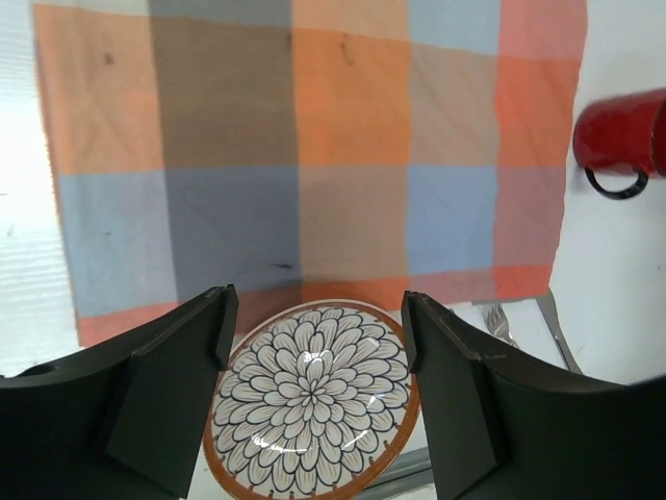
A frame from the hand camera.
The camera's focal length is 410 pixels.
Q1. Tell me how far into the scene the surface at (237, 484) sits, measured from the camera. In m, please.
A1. The depth of the surface at (237, 484) is 0.344 m.

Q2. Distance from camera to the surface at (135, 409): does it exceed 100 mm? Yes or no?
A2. No.

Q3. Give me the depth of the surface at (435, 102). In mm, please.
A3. Measured from the camera, the surface at (435, 102) is 366 mm away.

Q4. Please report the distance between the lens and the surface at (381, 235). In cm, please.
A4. The depth of the surface at (381, 235) is 37.4 cm.

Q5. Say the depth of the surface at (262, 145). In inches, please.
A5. The surface at (262, 145) is at a depth of 12.6 in.

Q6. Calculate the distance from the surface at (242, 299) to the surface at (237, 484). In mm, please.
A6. Measured point to point, the surface at (242, 299) and the surface at (237, 484) are 158 mm apart.

